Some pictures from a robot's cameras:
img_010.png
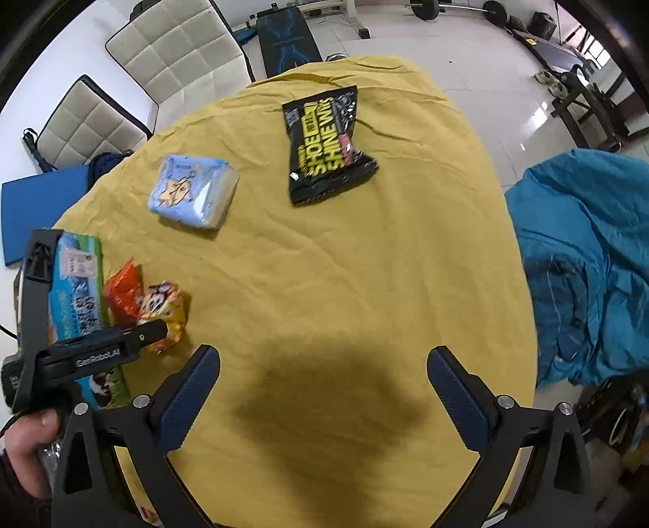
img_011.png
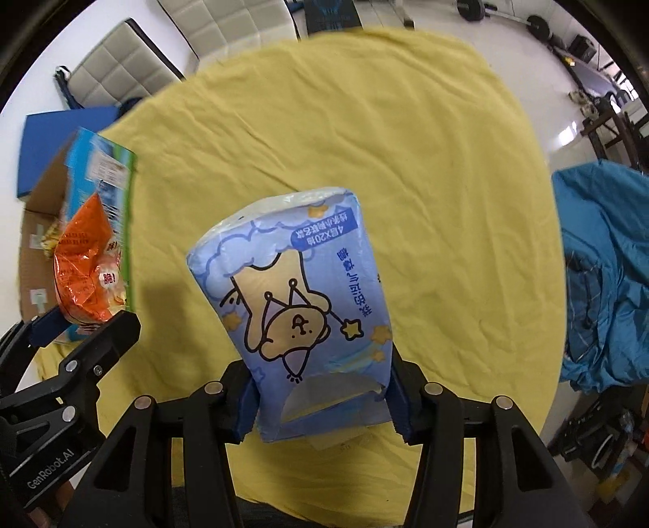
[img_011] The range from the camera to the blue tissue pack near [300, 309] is 3 inches.
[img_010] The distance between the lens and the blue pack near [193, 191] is 8 inches.
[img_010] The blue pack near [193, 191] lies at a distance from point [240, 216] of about 2 inches.
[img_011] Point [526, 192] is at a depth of 6 inches.
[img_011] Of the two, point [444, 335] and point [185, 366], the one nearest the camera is point [444, 335].
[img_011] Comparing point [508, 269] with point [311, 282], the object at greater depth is point [508, 269].
